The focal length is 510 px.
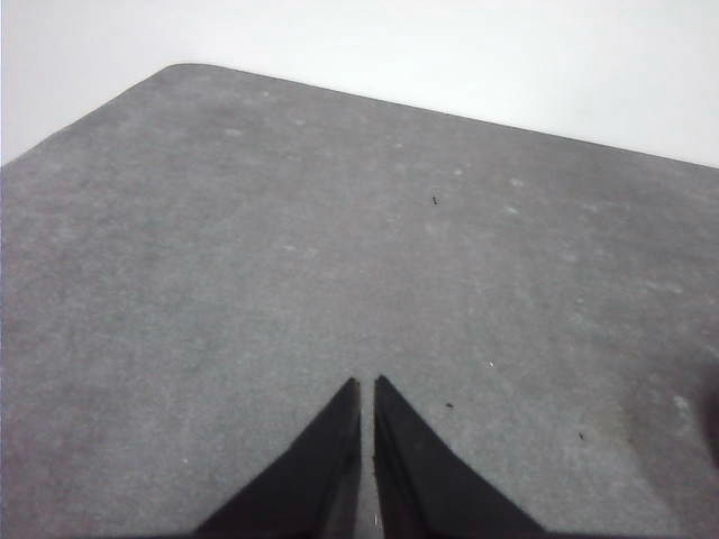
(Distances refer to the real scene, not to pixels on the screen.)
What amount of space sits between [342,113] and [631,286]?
390 mm

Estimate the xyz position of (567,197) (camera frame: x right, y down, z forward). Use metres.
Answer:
(0.213, -0.078, 0.547)

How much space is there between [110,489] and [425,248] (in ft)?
0.891

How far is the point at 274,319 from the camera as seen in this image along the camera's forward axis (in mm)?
309

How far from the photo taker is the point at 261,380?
26.9 centimetres

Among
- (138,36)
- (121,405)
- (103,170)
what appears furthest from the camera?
(138,36)

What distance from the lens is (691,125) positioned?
2.321 ft

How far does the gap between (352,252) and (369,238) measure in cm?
2.7

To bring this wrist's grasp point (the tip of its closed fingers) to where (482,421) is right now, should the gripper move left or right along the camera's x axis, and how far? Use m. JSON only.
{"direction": "right", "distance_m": 0.060}

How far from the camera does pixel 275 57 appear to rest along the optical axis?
0.687 meters

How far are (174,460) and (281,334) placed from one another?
0.094m

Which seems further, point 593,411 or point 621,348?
point 621,348

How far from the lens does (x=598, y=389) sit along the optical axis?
0.311 meters

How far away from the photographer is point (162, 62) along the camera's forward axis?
2.265 feet

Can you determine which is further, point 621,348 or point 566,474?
point 621,348

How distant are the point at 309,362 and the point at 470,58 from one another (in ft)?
1.757

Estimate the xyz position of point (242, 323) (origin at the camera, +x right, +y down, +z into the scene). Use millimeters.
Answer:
(-74, 32, 301)

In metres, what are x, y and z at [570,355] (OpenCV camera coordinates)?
(0.131, 0.055, 0.331)

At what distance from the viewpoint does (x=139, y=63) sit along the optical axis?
69.1 centimetres

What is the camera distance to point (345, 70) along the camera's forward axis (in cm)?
69.1

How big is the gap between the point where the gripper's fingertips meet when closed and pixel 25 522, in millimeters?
163

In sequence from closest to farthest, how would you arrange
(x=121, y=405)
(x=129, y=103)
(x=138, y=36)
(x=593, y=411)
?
(x=121, y=405)
(x=593, y=411)
(x=129, y=103)
(x=138, y=36)

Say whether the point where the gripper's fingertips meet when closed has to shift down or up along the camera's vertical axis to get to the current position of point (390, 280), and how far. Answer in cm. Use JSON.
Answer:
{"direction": "up", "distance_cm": 2.2}

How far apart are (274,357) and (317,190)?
212 millimetres

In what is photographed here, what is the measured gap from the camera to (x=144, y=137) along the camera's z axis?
0.480 metres

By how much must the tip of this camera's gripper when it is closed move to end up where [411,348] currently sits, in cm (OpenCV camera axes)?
(2.6, 1.8, 18.6)
